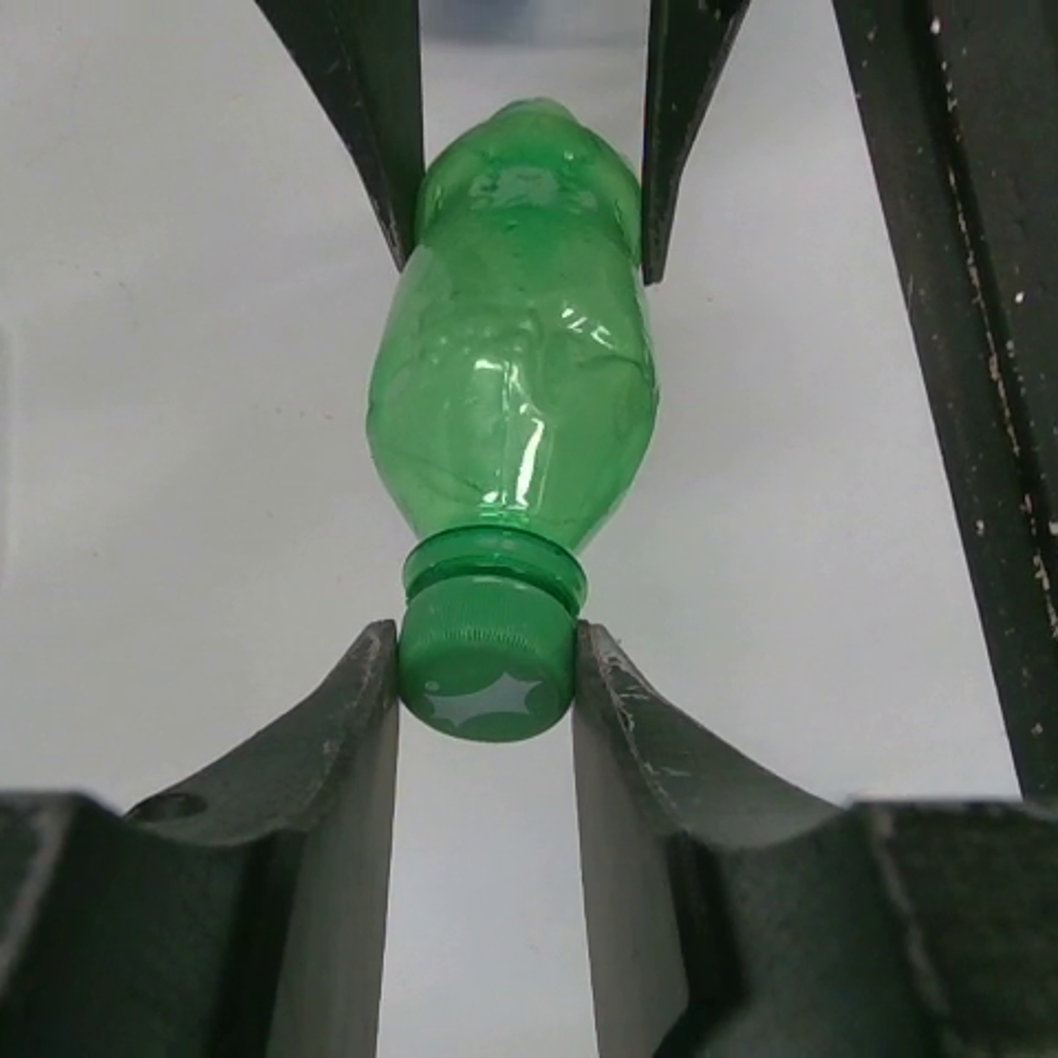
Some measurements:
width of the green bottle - 6 centimeters
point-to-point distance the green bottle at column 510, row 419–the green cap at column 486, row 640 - 4 centimeters
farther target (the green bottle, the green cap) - the green bottle
